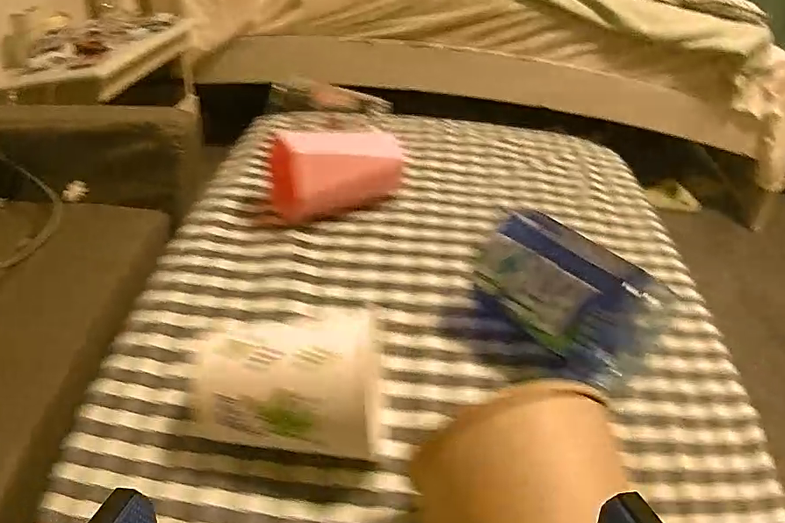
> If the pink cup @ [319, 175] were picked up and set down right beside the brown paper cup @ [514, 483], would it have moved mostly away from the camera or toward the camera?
toward the camera
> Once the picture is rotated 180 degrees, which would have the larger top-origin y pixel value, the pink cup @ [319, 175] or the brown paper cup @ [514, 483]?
the pink cup
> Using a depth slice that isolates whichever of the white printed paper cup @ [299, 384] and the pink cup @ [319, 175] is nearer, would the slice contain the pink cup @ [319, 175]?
no
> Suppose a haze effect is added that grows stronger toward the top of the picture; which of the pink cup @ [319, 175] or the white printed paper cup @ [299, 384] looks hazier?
the pink cup
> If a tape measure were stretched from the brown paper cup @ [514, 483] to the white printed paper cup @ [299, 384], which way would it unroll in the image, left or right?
left
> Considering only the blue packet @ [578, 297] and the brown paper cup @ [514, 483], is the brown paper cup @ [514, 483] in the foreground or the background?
the foreground
